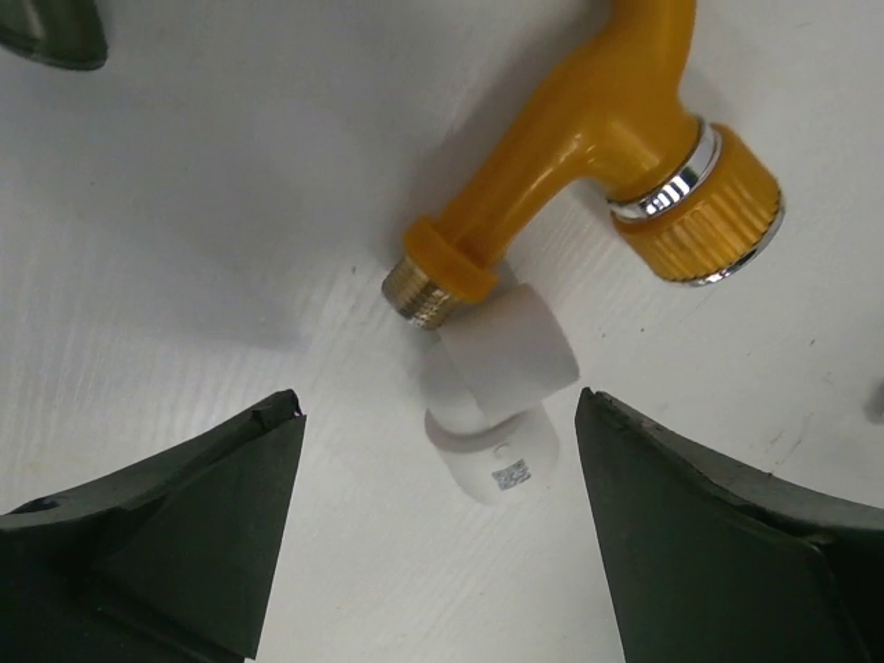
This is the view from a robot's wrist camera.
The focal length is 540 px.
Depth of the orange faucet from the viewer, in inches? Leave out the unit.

5.1

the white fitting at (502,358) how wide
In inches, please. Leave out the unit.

2.0

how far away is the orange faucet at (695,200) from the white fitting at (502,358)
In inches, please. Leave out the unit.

2.4

